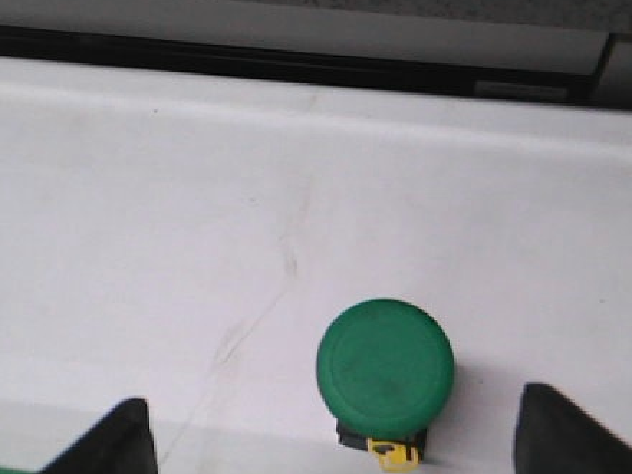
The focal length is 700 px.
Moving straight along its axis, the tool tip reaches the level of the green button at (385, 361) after 2.5 in.
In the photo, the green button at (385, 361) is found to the right of the gripper.
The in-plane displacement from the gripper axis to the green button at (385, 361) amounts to 0.5 in right and 0.8 in down.
